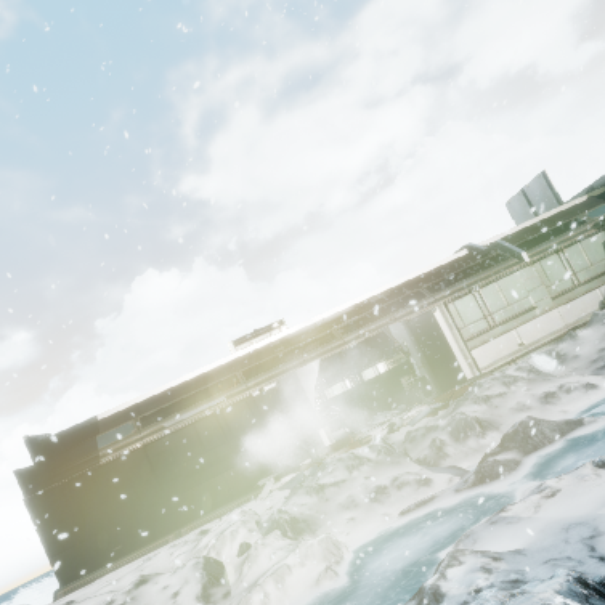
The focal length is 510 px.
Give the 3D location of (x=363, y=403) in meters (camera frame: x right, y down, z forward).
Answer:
(2.95, 5.08, 24.52)

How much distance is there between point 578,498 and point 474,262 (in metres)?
14.7

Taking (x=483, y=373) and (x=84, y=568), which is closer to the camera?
(x=84, y=568)

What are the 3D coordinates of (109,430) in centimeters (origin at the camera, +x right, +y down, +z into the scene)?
(-615, 420, 1590)

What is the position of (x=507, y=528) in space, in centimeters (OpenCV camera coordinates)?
(281, 313, 670)

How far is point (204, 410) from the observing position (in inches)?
621

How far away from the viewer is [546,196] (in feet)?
87.7

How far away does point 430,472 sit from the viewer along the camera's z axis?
10.7 metres

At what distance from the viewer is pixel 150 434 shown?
50.5 ft

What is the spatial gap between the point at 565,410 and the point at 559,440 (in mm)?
2108

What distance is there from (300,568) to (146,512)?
7805mm

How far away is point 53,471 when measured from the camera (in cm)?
1493

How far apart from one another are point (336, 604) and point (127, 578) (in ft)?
20.8

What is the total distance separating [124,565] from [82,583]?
46.2 inches

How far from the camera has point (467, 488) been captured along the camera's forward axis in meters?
9.15

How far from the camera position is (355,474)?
450 inches

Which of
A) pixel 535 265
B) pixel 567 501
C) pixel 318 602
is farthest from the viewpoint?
pixel 535 265

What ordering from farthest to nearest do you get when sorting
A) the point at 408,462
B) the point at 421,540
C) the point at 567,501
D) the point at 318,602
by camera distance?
the point at 408,462
the point at 421,540
the point at 318,602
the point at 567,501

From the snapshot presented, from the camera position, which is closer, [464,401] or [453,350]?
[464,401]

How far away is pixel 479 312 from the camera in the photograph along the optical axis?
17.6 m

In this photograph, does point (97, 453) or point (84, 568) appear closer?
point (84, 568)

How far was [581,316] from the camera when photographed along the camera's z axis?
59.3ft

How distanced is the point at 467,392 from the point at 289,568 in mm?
7834
